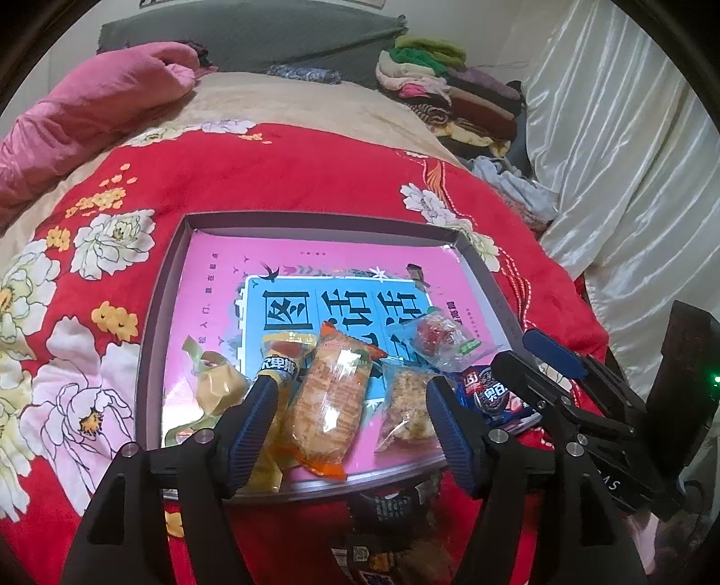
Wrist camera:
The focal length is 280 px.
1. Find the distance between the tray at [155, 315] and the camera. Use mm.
156 millimetres
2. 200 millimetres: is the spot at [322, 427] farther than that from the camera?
no
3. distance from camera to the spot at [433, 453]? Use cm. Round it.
16 centimetres
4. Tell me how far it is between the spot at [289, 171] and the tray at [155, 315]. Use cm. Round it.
28 centimetres
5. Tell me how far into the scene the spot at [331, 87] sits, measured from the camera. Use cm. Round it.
107 centimetres
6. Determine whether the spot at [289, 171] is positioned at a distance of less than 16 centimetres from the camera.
no
